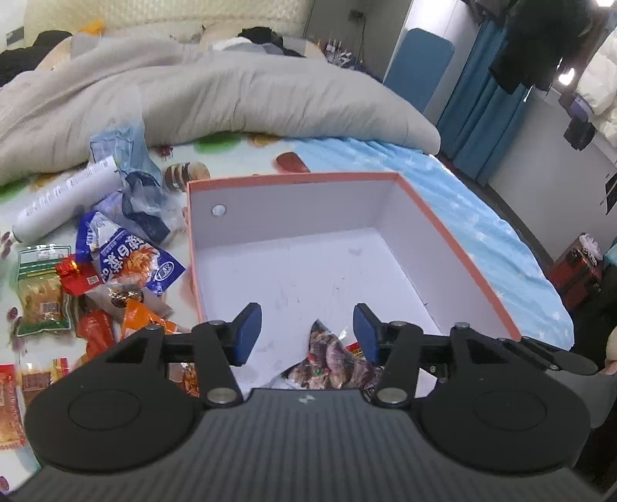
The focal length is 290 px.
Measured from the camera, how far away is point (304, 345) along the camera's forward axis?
330 mm

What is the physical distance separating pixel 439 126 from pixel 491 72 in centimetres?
119.7

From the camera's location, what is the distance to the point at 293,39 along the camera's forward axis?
126.9cm

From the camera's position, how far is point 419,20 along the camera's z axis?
4.172ft

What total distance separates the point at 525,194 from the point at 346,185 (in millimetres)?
2053

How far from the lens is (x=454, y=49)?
1.132 m

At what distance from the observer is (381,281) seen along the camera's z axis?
42.1cm

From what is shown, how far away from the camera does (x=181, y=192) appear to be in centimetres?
45.0

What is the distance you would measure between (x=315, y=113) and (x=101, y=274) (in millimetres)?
549

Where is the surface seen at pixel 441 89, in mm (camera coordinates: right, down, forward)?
(1009, -1164, 1800)

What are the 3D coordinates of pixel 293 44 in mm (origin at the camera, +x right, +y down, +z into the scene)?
(-79, -1025, 1242)

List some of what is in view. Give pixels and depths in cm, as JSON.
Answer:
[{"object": "white tube", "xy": [66, 200], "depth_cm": 31.8}, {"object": "silver-and-brown snack packet", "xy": [332, 361], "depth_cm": 27.8}, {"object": "grey duvet", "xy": [231, 100], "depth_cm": 54.8}]

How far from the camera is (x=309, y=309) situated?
36.5 cm

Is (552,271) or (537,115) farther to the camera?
(537,115)

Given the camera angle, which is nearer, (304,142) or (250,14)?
(304,142)

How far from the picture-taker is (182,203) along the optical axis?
0.414m

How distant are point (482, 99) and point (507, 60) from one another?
999mm

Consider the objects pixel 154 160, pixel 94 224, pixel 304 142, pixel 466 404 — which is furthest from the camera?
pixel 304 142
